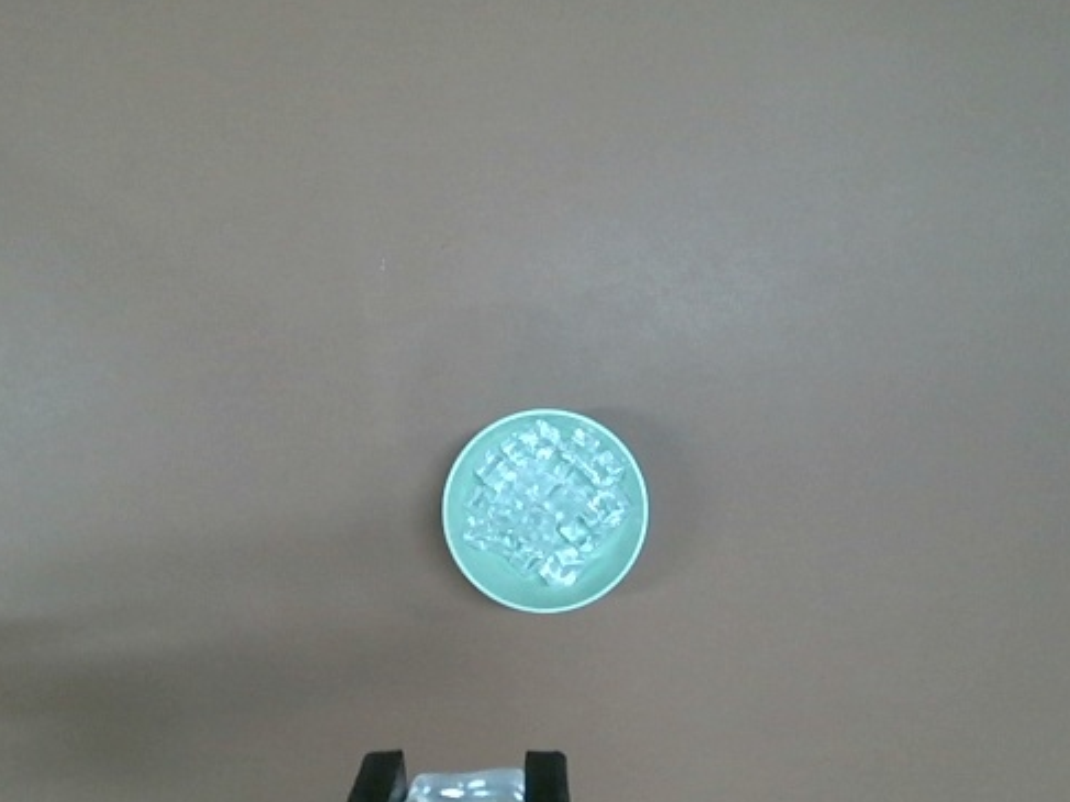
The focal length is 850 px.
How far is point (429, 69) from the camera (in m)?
0.575
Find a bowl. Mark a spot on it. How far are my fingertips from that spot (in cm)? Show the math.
Where the fingertips would meet: pixel (463, 798), depth ≈ 16.4 cm
Bowl: pixel (548, 515), depth ≈ 58.2 cm
Ahead = object depth − fingertip depth = 58.2 − 16.4 = 41.8 cm
Right of the fingertips ≈ 3.1 cm
Down from the fingertips ≈ -4.2 cm
Straight-line distance = √(ahead² + right² + down²) = √(41.8² + 3.1² + (-4.2)²) = 42.1 cm
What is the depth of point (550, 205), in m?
0.584
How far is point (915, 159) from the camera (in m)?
0.575
